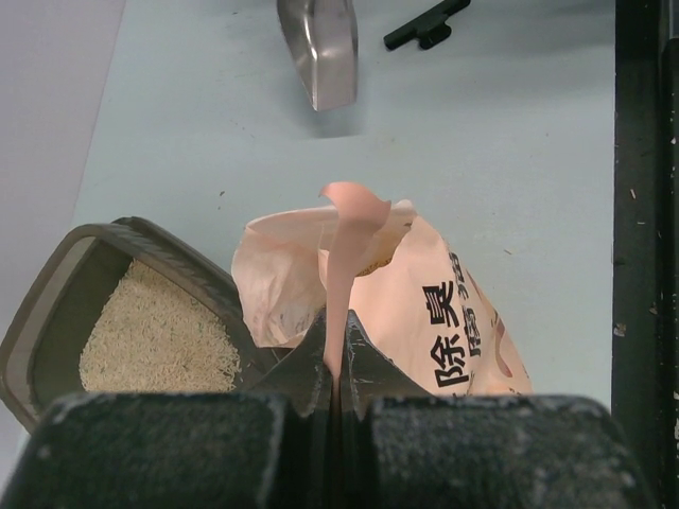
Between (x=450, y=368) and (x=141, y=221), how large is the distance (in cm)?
41.7

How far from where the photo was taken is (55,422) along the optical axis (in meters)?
0.033

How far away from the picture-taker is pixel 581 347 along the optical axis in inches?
13.91

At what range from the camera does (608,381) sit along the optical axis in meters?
0.341

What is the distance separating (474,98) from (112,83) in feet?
1.843

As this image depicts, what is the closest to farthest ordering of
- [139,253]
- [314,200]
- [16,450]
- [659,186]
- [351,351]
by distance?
[351,351]
[659,186]
[139,253]
[314,200]
[16,450]

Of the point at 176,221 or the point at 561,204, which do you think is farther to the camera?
the point at 176,221

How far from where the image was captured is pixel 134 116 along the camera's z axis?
2.031ft

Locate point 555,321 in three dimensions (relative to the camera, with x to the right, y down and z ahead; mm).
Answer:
(188, 57, 365)

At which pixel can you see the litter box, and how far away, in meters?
(42,319), 0.478 meters

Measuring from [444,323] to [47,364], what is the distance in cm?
52.2

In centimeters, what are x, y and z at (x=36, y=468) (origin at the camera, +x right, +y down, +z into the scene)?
(-2.3, 1.6, 3.1)

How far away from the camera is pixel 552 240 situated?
37.9 centimetres

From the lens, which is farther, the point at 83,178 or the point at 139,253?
the point at 83,178

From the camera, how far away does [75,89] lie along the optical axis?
61.8cm

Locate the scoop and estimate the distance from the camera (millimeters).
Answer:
(320, 48), 424 millimeters

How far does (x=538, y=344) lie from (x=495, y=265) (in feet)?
0.260

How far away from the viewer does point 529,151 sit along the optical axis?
402 mm

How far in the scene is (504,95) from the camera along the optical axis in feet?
1.381
